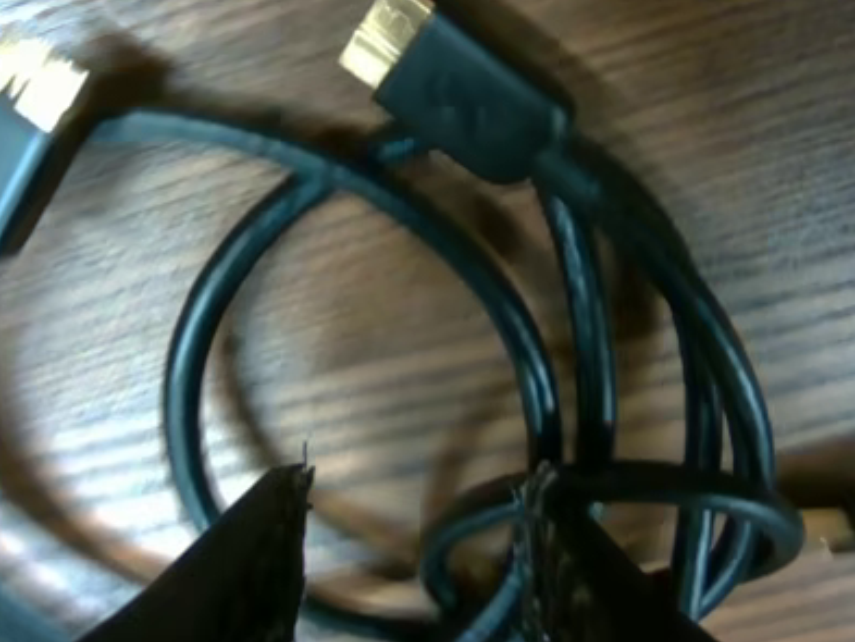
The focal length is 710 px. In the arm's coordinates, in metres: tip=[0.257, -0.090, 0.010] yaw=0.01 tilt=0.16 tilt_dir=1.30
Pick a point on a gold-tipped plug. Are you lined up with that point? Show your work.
Gold-tipped plug: pixel (403, 7)
Going straight down, the gripper lands at: (409, 416)
Offset right in the image ≈ -0.002 m
Offset up in the image ≈ 0.064 m
Image right, in the arm's axes = (cos(yaw), sin(yaw)) = (cos(0.01), sin(0.01)) = (1.000, 0.010)
Image up, in the arm's axes = (-sin(yaw), cos(yaw)) = (-0.010, 1.000)
Move = offset right × image right + offset up × image up = -0.002 × (1.000, 0.010) + 0.064 × (-0.010, 1.000) = (-0.003, 0.064) m
New position = tip + move = (0.257, -0.090) + (-0.003, 0.064) = (0.254, -0.026) m
Length of the move = √((-0.003)² + 0.064²) = 0.064 m
Lined up (within 0.02 m)? 0.064 ≥ 0.02, so no
